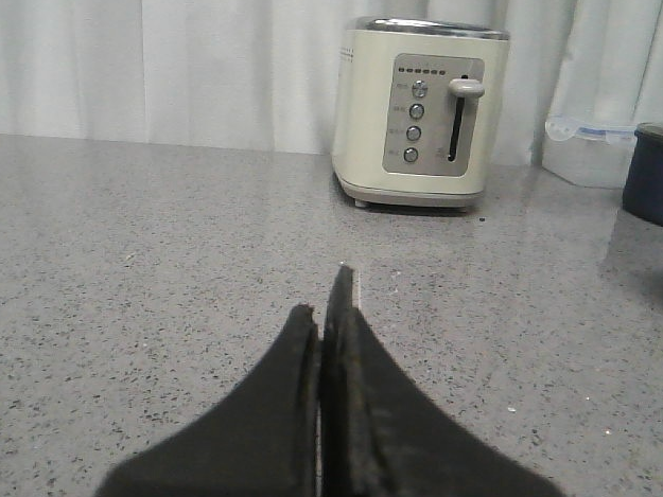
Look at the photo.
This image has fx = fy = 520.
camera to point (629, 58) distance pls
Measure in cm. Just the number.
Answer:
73.7
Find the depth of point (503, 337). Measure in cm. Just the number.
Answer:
31.7
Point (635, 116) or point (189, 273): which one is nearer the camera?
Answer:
point (189, 273)
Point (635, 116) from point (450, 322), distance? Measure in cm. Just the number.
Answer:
63.0
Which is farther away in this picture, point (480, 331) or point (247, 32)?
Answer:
point (247, 32)
